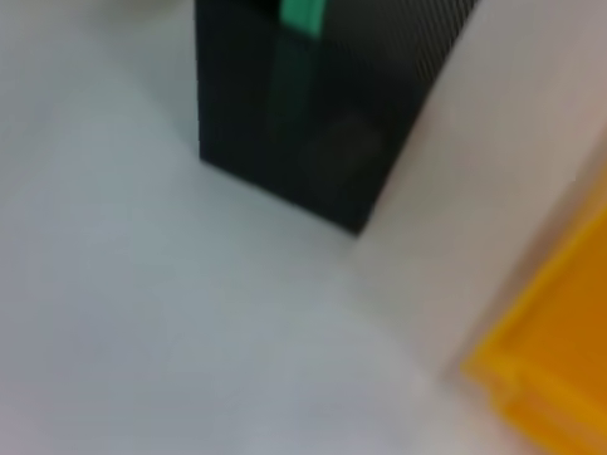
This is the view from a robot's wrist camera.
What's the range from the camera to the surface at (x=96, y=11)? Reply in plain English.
Close to 32.7 cm.
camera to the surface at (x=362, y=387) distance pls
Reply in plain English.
Its depth is about 27.3 cm.
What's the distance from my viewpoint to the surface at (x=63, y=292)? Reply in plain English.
27.6 cm from the camera.
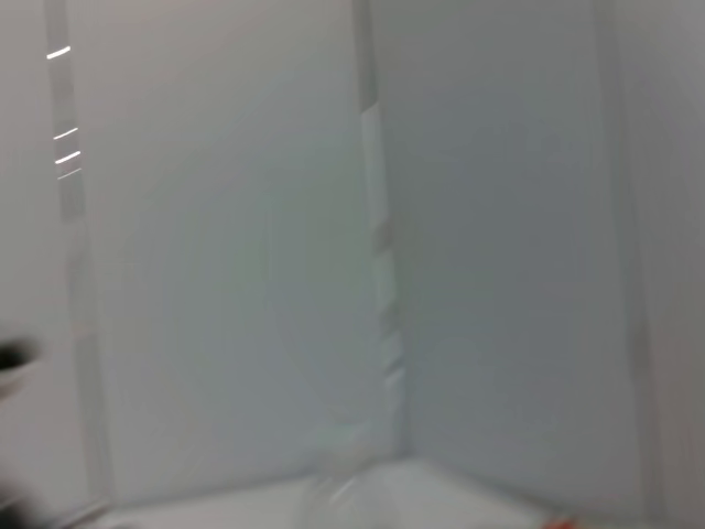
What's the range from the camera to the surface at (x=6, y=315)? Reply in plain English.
Close to 73.7 cm.
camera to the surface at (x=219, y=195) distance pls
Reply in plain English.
Its depth is about 84.6 cm.
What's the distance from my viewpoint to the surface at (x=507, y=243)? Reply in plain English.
72.4 cm from the camera.
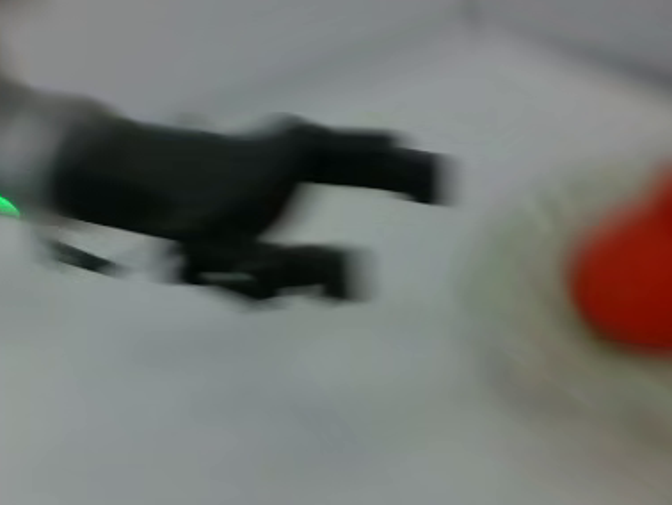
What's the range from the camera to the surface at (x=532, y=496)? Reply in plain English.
Close to 42.7 cm.
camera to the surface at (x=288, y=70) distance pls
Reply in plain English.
Its depth is about 85.3 cm.
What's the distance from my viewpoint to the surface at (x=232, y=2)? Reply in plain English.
88.7 cm from the camera.
